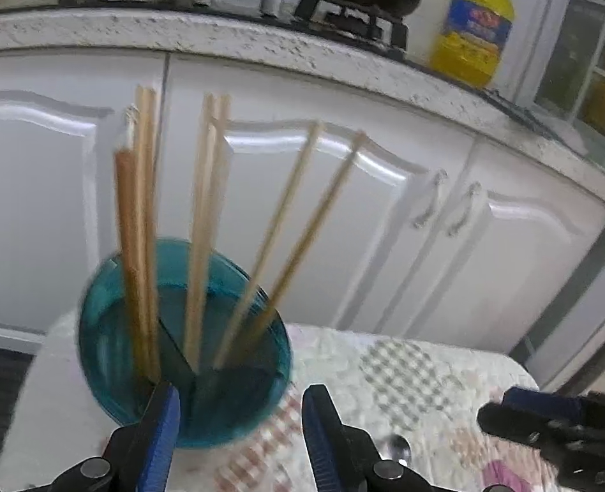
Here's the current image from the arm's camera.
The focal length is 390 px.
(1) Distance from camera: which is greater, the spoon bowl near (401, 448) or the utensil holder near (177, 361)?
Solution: The spoon bowl
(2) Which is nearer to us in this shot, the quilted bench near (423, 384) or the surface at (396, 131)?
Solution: The quilted bench near (423, 384)
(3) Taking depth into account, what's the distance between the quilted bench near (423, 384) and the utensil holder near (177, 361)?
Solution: 0.268 m
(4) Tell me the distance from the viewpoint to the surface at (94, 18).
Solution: 0.347 m
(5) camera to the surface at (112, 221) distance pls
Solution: 0.540 m
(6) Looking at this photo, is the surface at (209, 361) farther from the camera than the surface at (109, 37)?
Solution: No
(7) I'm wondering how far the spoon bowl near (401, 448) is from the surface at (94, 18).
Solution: 0.536 m
